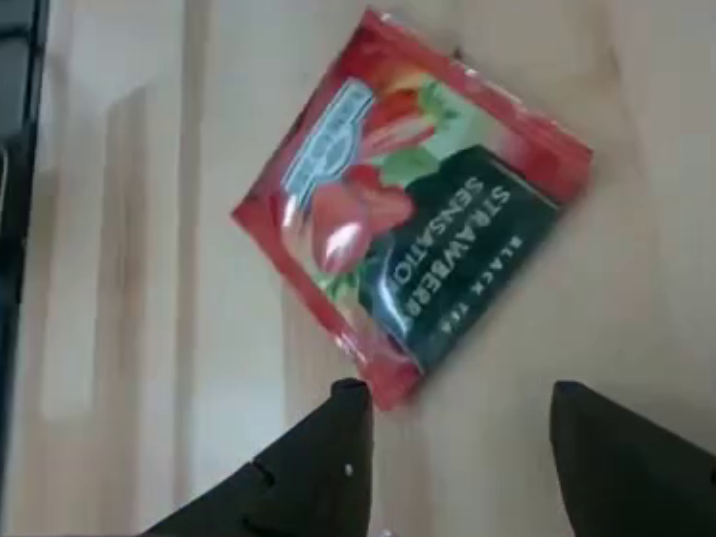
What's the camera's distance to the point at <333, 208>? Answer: That's 0.145 m.
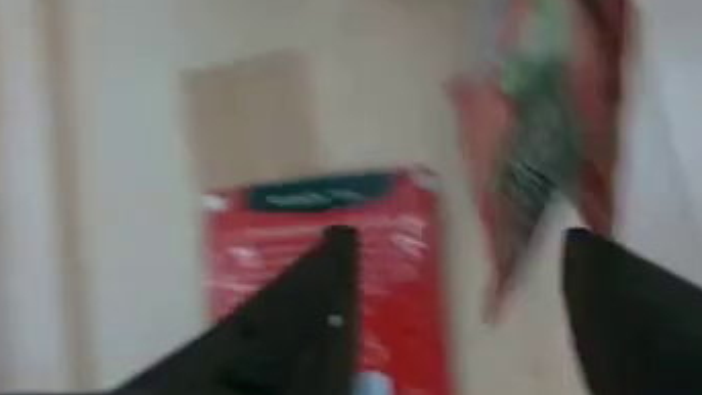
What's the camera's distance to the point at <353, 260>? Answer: That's 0.095 m.
